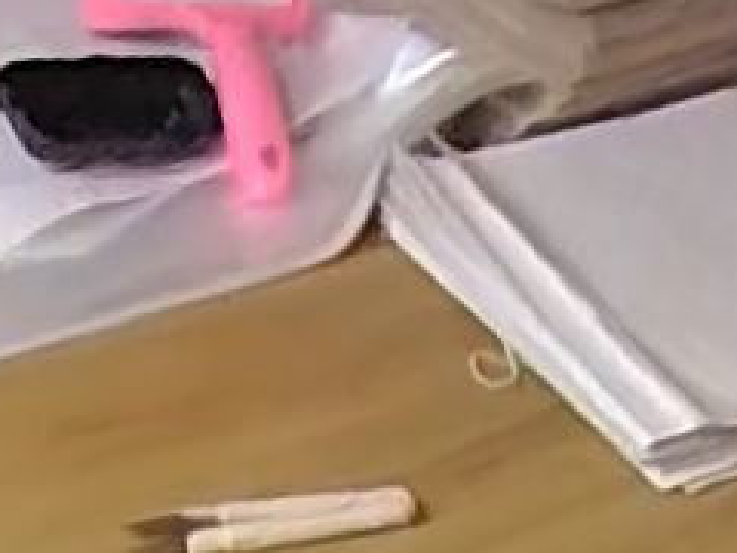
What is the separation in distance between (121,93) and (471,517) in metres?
0.31

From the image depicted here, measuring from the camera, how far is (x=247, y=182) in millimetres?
818

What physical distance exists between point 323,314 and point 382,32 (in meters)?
0.21

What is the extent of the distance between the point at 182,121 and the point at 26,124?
0.09 meters

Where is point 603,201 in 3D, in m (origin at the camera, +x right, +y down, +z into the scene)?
(0.108, -0.035, 0.785)

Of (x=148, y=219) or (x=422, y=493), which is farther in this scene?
(x=148, y=219)

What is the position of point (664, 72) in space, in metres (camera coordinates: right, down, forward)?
(0.146, -0.101, 0.840)

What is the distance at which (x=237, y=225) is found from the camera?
79.4 centimetres

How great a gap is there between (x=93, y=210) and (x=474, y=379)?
20.3cm

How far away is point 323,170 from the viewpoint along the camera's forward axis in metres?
0.82

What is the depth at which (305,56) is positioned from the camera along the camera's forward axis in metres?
0.90

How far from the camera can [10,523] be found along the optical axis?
0.62 metres

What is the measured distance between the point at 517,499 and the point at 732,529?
8.1 centimetres

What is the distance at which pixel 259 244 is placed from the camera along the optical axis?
0.78m

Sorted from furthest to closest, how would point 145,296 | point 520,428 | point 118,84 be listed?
point 118,84, point 145,296, point 520,428

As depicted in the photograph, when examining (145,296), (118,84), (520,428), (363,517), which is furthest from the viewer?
(118,84)

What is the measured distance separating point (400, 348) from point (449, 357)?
0.072ft

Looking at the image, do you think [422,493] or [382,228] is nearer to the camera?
[422,493]

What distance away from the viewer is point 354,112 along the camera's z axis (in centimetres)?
85.4

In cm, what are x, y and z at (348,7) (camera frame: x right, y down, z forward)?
(-1.0, -14.2, 90.8)

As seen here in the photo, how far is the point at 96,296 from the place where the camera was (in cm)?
75.7

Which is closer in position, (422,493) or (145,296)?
(422,493)

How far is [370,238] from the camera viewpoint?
0.79m
